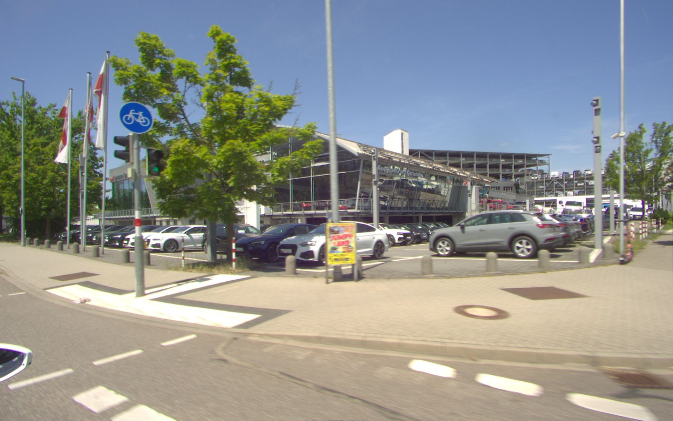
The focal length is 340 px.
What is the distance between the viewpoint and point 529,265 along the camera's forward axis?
32.1 feet

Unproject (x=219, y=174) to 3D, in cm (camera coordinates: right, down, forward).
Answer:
(-356, -122, 1041)

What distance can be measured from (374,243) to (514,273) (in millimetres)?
5158

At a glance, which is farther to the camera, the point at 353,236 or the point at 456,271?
the point at 456,271

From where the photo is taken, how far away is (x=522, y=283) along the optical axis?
289 inches

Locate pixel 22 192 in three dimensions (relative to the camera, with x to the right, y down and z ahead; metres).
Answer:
(-21.23, -1.57, 23.24)

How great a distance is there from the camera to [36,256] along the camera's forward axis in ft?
48.6

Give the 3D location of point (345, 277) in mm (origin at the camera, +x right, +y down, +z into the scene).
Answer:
(195, 1342, 7977)

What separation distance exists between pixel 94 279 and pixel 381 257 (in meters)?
8.85

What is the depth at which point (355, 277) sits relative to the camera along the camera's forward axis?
7483 mm

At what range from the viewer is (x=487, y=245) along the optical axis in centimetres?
1210

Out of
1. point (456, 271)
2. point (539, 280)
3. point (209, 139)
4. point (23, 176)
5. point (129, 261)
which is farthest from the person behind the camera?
point (23, 176)

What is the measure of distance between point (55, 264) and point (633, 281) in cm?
1716

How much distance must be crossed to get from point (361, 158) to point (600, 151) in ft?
57.5

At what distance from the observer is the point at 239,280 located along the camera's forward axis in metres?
7.90

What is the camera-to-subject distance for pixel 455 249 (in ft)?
42.7

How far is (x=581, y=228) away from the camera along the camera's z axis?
17516 mm

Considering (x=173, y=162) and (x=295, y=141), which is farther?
(x=295, y=141)

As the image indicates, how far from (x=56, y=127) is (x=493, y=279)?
38.0 m

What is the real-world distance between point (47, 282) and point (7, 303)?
2.49 metres

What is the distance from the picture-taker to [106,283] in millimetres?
8329

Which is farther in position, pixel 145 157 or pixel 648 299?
pixel 145 157

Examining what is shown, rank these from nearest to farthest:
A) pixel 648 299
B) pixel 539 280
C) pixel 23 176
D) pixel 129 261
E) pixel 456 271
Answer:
pixel 648 299
pixel 539 280
pixel 456 271
pixel 129 261
pixel 23 176
